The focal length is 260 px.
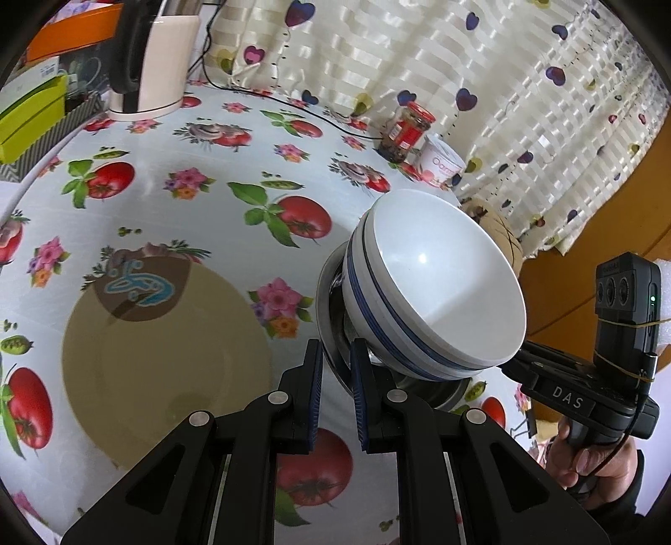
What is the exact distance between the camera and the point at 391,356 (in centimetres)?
11.2

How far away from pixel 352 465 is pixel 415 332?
147 mm

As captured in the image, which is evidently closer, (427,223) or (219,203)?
(427,223)

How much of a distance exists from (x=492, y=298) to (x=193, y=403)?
0.205 metres

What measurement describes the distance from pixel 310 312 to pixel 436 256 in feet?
0.388

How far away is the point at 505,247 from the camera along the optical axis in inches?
25.46

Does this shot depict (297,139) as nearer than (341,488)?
No

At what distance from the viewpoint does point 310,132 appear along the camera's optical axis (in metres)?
0.421

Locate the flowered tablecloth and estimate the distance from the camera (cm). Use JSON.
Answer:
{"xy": [201, 168], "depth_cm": 25.8}

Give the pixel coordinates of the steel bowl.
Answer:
(331, 302)

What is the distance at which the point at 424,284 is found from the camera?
169 mm

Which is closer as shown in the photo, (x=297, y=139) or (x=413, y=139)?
(x=297, y=139)

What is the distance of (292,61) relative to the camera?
1.252 feet

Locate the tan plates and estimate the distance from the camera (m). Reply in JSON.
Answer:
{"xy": [167, 360], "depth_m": 0.139}

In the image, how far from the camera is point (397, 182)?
1.469 ft

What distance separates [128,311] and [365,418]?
16.2 centimetres

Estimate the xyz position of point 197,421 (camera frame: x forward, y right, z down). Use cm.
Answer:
(6.4, -4.3, 4.4)

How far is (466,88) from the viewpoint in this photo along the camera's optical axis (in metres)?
0.446

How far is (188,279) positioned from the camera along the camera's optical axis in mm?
161

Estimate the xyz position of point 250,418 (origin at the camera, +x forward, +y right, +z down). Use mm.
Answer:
(68, -25, 42)
